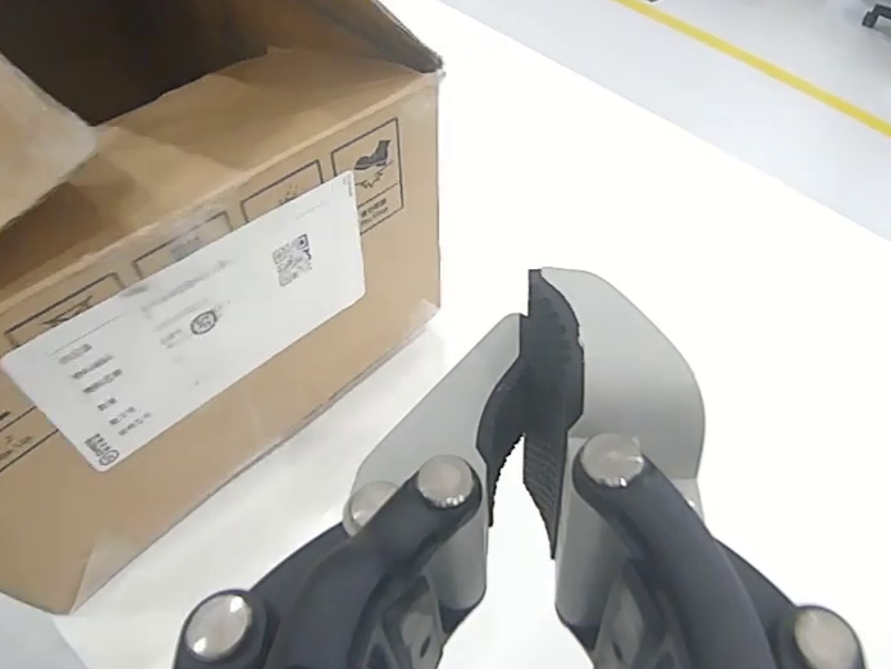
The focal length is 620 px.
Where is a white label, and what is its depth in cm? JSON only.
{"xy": [128, 368], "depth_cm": 21.8}
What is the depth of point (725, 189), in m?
0.544
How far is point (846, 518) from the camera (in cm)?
35.7
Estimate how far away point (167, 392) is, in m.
0.240
